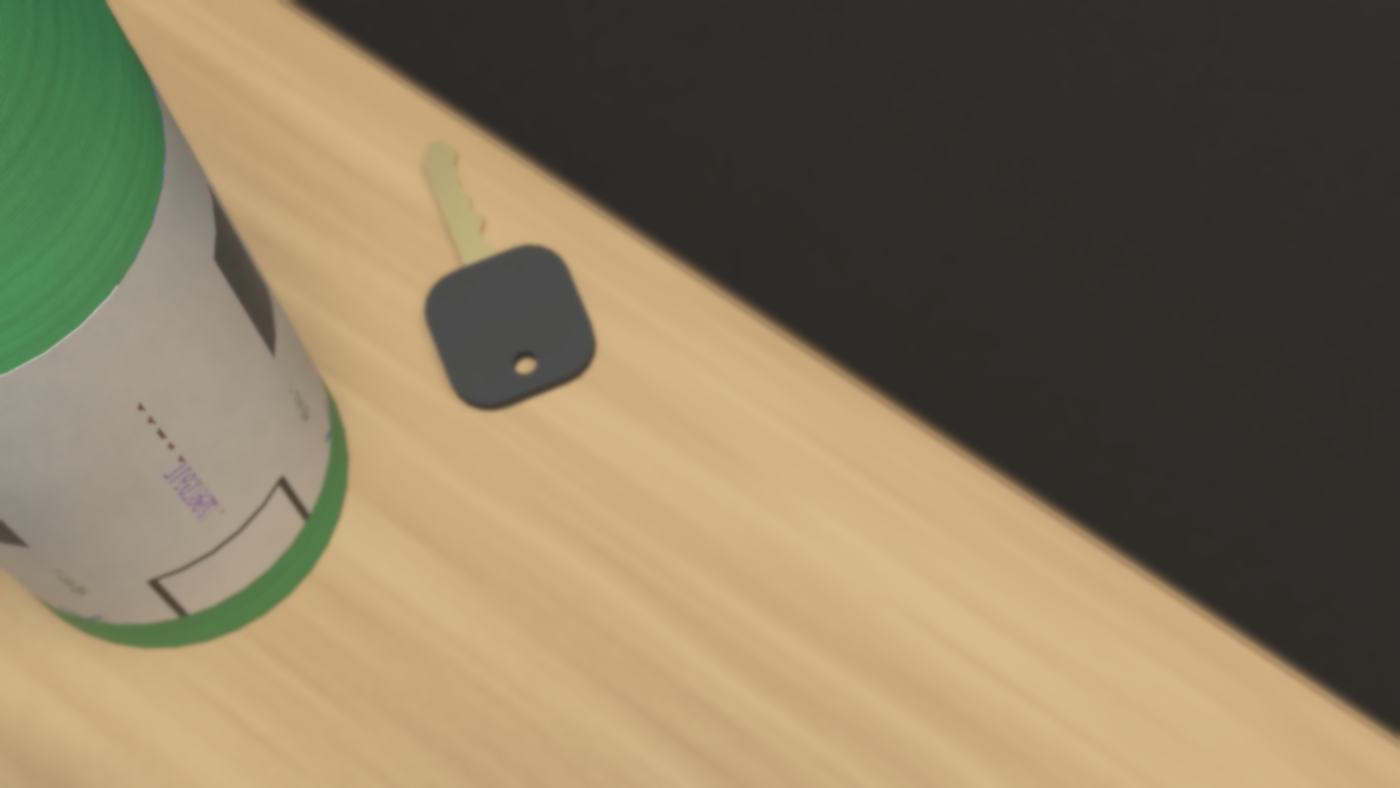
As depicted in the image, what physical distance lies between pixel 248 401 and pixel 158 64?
0.113 metres

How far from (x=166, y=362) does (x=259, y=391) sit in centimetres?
3.4

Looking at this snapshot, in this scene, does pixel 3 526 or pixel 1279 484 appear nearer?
pixel 3 526

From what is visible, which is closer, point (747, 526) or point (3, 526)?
point (3, 526)

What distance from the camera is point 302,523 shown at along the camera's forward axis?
0.384 m

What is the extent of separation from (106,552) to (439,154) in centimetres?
10.4

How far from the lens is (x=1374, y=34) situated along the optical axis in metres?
0.561

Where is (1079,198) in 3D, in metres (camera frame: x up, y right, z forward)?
(0.059, 0.114, 0.731)

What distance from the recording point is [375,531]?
1.311 ft

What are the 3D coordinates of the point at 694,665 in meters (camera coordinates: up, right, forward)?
(-0.043, -0.001, 0.388)

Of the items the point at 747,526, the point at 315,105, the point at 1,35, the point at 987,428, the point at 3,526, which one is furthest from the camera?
the point at 987,428

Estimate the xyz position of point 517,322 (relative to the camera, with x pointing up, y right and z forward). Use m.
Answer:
(0.012, -0.031, 0.408)

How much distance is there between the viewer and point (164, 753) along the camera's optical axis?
0.388 meters

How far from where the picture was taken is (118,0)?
0.440 m

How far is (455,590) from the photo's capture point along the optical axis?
0.395m

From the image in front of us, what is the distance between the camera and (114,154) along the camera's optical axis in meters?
0.282

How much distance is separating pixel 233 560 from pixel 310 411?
0.026 metres

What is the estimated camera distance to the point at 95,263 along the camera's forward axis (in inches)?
11.31

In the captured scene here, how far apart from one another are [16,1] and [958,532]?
0.598ft

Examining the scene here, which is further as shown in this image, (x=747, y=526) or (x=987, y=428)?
(x=987, y=428)

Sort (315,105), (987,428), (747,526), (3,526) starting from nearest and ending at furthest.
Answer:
(3,526) < (747,526) < (315,105) < (987,428)

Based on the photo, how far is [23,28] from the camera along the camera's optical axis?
269 mm

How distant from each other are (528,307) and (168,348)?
103mm
